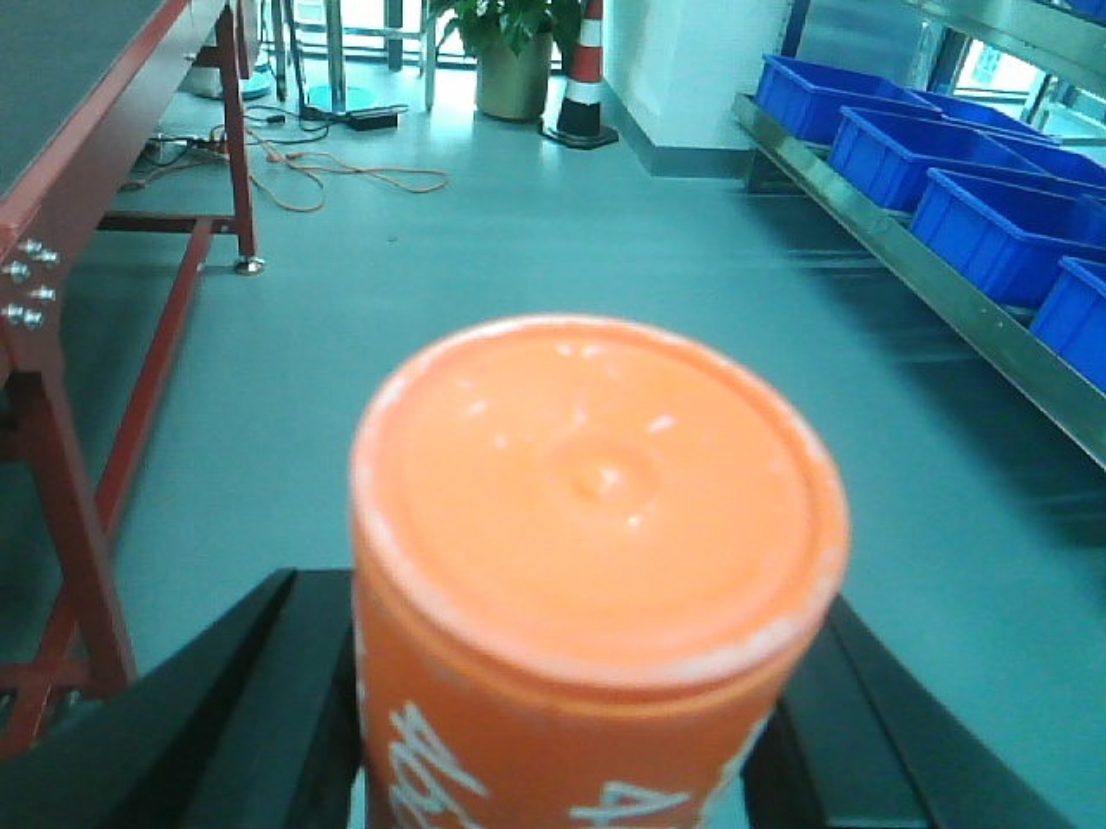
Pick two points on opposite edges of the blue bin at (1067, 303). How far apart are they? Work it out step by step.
Real span ~ 18.9 cm
Edge pixels: (1067, 258), (1067, 361)
Apparent span = 361 - 258 = 103 px
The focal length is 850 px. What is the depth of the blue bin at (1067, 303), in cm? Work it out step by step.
Distance = focal length * real span / apparent span = 850 * 18.9 / 103 = 156.0 cm
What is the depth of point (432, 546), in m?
0.077
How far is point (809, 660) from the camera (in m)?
0.091
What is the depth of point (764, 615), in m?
0.074
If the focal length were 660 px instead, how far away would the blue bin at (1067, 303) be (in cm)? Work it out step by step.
Distance = focal length * real span / apparent span = 660 * 18.9 / 103 = 121.1 cm
